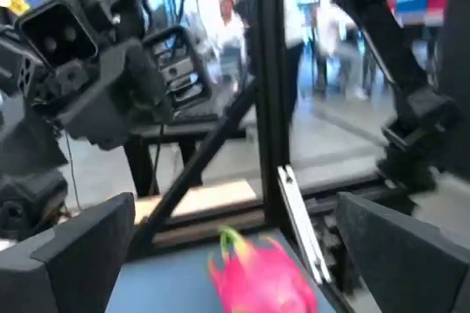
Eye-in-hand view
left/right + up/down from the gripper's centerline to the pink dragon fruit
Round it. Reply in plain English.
You'd go 0.04 metres right and 0.14 metres down.
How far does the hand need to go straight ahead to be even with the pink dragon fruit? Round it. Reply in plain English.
About 0.11 metres along the axis.
